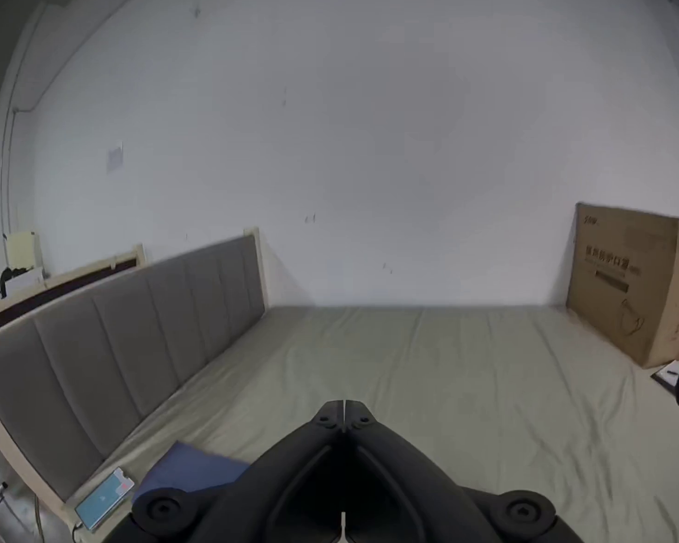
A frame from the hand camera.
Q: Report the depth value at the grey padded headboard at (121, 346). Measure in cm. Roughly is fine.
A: From the look of it, the grey padded headboard at (121, 346) is 46 cm from the camera.
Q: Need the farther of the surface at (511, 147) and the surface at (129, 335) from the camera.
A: When the surface at (511, 147) and the surface at (129, 335) are compared by camera distance, the farther is the surface at (511, 147).
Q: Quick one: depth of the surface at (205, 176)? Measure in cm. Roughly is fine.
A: Along the camera's viewing axis, the surface at (205, 176) is 116 cm out.
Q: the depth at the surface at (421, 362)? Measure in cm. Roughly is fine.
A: In camera coordinates, the surface at (421, 362) has a depth of 70 cm.
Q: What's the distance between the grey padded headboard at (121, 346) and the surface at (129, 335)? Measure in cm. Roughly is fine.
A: The Euclidean distance from the grey padded headboard at (121, 346) to the surface at (129, 335) measures 3 cm.
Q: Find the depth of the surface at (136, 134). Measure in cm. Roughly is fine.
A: The distance from the camera to the surface at (136, 134) is 115 cm.
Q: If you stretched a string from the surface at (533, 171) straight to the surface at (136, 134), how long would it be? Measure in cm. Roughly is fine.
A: A string stretched from the surface at (533, 171) to the surface at (136, 134) would measure 212 cm.
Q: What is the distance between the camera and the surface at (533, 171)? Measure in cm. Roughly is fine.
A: The camera depth at the surface at (533, 171) is 89 cm.
